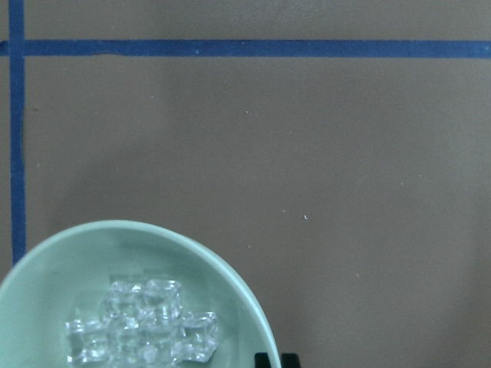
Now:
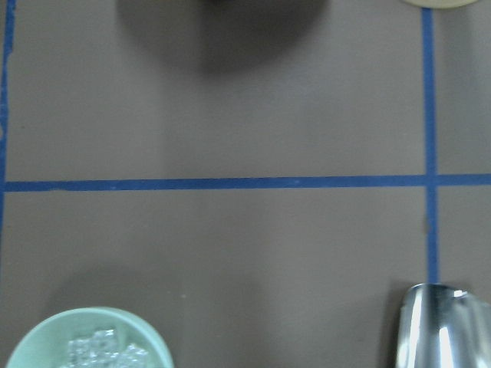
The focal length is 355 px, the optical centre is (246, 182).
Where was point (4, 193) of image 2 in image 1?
[25, 58]
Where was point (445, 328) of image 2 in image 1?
out of view
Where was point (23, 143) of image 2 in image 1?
out of view
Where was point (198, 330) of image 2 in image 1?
[322, 267]
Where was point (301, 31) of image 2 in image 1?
out of view
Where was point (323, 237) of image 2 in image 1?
out of view
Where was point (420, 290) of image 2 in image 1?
out of view
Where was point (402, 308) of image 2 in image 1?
out of view
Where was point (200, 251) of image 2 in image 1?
[329, 153]
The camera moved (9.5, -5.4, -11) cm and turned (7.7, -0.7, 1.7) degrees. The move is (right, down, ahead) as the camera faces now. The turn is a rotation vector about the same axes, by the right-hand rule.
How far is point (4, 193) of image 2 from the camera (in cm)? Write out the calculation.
Same point in image 1: (25, 58)
Lens distortion: small
With the camera's turn undone = (25, 58) rotated by (-7.7, 0.7, -1.7) degrees = (36, 116)
Parallax in y = 116 - 193 = -77 px
Pixels from centre = 116 - 182 = -66 px
Depth = (focal length × move down - pixels from centre × move ahead) / parallax = (355 × (-5.4) - (-66) × (-11)) / (-77) = (-1917 - 726) / (-77) = -2643 / (-77) = 34.3 cm
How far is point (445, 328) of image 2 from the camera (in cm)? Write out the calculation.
Same point in image 1: out of view, so can't triangulate
Depth by eye ≈ 28.9 cm
